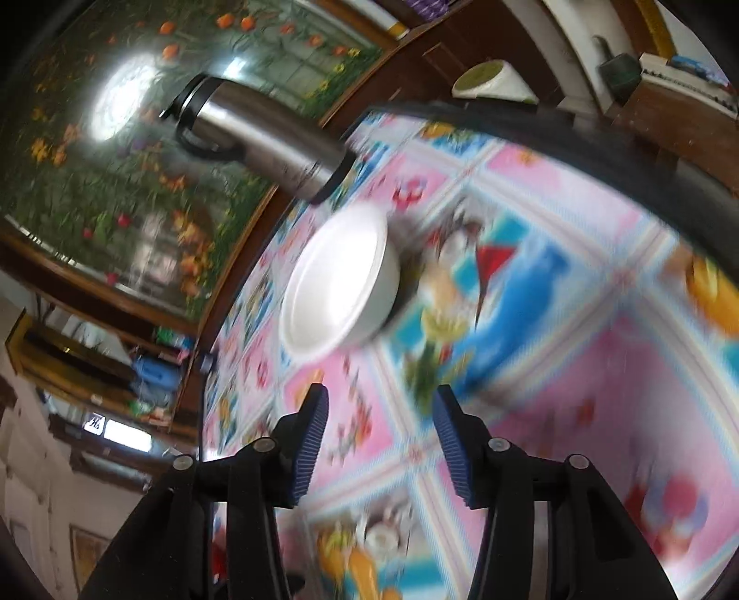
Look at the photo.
In this picture, how far from the camera is the spot at x=553, y=480?
around 6.1 centimetres
Do you think the spot at x=257, y=103 or the spot at x=151, y=397 is closer to the camera?
the spot at x=257, y=103
Give the depth of the spot at x=477, y=494 relative to the camera.
around 6.6 centimetres
From the camera, how far is the spot at x=309, y=146?
around 36.1 centimetres
